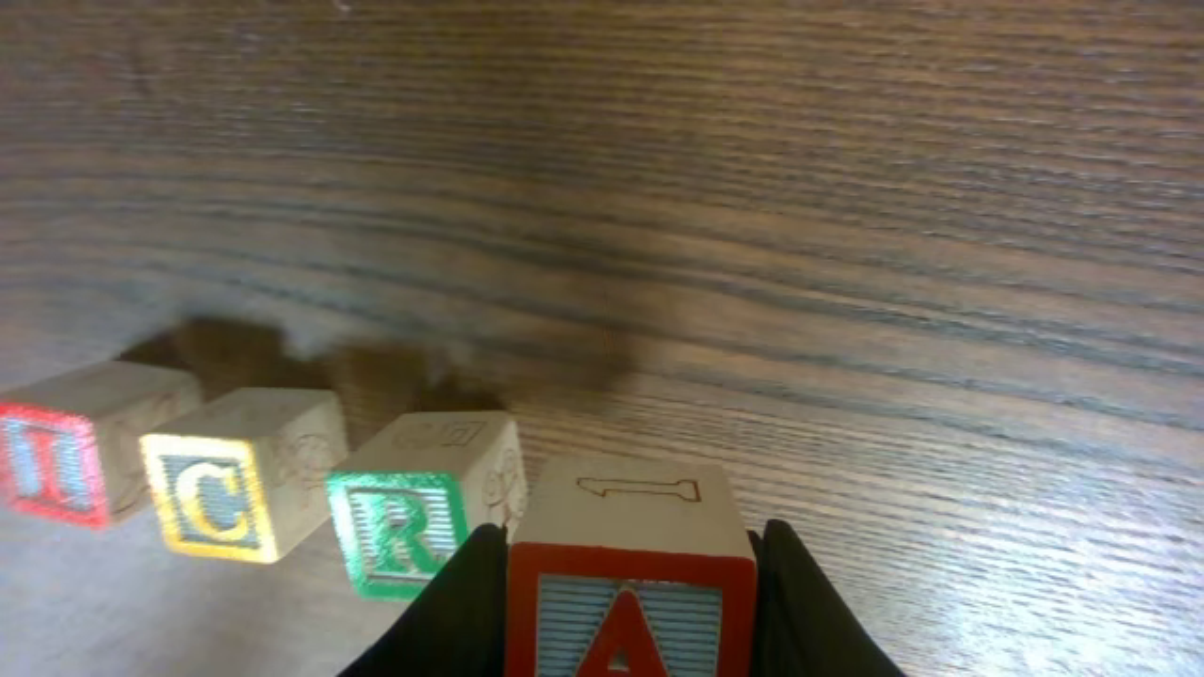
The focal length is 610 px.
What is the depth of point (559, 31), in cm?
11.8
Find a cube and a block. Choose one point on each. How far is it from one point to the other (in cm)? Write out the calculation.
Cube: at (433, 480), depth ≈ 11.7 cm
Block: at (78, 416), depth ≈ 13.6 cm
Offset across the image ≈ 8.6 cm
Depth offset = 13.6 - 11.7 = 1.9 cm
Total distance = √(offset across the image² + depth offset²) = √(8.6² + 1.9²) = 8.8 cm
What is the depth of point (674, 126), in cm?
11.8
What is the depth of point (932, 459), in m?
0.124
